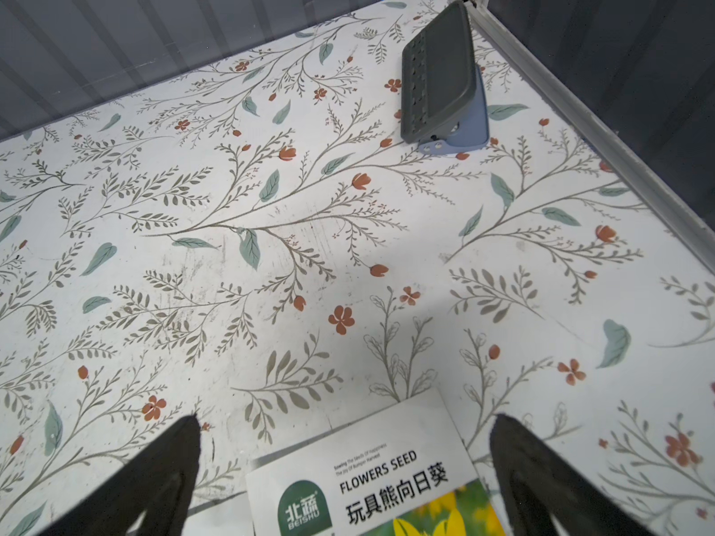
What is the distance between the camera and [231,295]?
0.209m

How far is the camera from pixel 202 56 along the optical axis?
0.348 m

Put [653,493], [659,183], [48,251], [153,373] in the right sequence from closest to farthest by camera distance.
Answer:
[653,493] < [153,373] < [659,183] < [48,251]

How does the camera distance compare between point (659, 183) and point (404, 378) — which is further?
point (659, 183)

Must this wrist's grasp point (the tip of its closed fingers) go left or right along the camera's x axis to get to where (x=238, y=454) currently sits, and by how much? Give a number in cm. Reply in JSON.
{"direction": "left", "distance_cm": 6.4}

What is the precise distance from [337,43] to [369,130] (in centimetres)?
13.3

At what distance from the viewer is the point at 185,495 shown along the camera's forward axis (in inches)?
3.52

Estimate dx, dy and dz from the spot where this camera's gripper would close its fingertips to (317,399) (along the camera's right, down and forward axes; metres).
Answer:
(-0.022, 0.022, 0.078)

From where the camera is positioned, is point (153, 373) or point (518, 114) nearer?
point (153, 373)

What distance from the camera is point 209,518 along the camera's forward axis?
0.511ft

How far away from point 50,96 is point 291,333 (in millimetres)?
425

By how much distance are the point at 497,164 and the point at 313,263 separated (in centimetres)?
15.5

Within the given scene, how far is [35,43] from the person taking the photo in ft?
1.030

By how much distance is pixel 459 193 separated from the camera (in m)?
0.222

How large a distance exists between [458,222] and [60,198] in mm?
353

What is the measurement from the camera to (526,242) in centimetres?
20.0

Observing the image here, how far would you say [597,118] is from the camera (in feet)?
0.918

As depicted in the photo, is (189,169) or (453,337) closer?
(453,337)

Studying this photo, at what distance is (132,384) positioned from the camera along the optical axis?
190 mm

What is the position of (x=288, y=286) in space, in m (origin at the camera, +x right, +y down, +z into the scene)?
(-0.048, 0.012, 0.206)

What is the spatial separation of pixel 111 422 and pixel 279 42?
0.368 m

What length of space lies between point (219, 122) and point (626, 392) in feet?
1.180

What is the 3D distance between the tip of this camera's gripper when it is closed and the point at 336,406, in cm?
8.0

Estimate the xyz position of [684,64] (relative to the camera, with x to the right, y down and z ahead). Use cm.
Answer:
(24.1, -14.0, 22.6)

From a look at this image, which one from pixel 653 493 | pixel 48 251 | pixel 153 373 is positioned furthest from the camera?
pixel 48 251

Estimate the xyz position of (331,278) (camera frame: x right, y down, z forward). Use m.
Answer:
(-0.018, 0.006, 0.206)

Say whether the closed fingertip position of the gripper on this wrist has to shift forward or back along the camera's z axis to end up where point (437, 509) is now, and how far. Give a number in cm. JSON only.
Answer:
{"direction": "forward", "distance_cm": 5.2}
